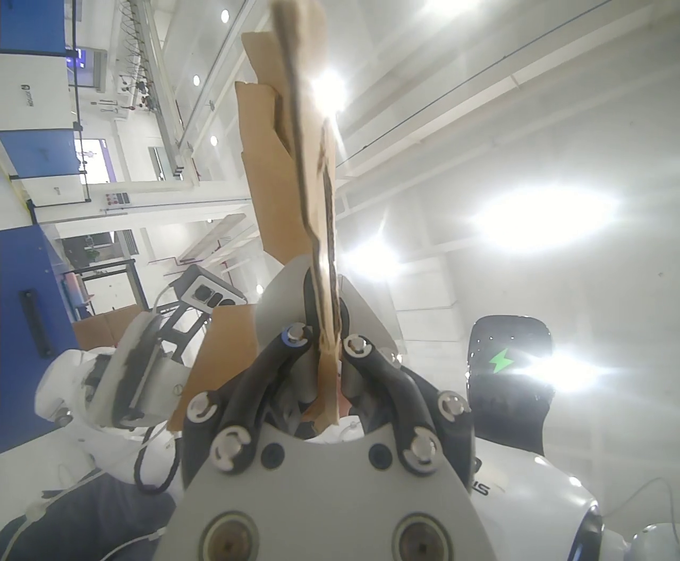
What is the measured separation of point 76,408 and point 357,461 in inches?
11.28

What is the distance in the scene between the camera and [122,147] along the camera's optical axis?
18.562ft

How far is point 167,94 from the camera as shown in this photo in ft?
16.930

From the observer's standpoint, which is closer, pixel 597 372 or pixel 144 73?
pixel 597 372

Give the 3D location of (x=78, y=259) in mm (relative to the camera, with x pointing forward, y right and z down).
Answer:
(4885, -5115, -428)

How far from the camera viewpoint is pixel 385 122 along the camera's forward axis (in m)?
4.573

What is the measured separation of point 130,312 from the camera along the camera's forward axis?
692 millimetres

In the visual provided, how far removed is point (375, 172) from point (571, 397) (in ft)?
15.942

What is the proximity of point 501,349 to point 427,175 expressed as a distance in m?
4.575

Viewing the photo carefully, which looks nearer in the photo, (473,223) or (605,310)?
(605,310)

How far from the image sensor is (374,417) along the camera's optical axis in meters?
0.081

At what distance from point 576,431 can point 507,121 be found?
4.478 m

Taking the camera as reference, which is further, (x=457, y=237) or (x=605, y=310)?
(x=457, y=237)

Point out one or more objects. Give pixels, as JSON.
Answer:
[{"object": "carton", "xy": [300, 159]}]

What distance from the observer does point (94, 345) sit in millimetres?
621

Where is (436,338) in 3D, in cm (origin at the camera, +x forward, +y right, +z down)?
(453.0, 191.4, 103.8)

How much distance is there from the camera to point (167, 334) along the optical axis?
261 millimetres

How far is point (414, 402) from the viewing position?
2.76 inches
